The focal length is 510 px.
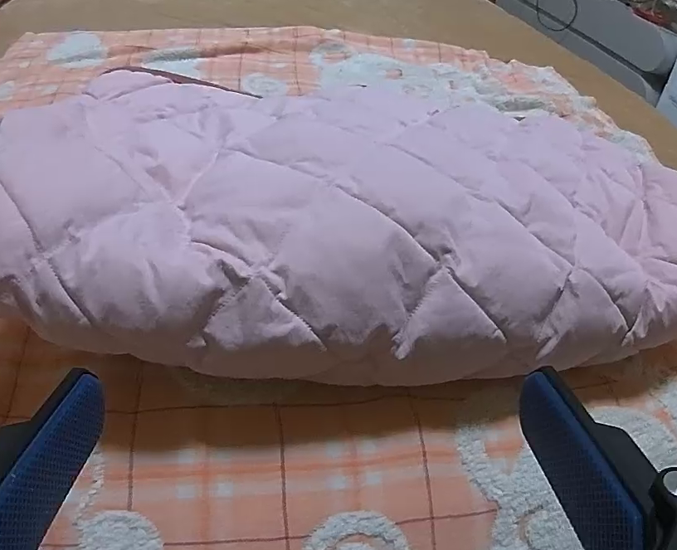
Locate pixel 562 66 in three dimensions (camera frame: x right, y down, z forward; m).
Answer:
(0.494, -0.440, 0.967)

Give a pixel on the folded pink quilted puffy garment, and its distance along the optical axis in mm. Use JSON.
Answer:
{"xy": [335, 221], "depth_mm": 256}

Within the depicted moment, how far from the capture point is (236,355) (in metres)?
0.235

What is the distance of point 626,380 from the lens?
0.341 metres

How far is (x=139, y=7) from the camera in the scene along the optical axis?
84.5cm

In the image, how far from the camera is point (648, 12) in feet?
4.794

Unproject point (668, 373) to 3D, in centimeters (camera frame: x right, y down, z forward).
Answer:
(27.0, 8.5, 35.0)

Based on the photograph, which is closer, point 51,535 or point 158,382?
point 51,535

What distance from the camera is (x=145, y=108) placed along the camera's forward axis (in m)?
0.342

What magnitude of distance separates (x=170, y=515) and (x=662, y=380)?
36.2cm

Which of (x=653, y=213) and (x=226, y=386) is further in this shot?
(x=653, y=213)

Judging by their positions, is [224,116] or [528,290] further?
[224,116]

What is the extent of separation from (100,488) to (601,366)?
345 millimetres

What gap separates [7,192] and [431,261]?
216mm

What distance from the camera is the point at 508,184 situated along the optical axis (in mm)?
324

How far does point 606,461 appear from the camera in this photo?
0.265ft

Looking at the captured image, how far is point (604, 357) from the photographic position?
312 millimetres

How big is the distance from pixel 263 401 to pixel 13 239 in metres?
0.161
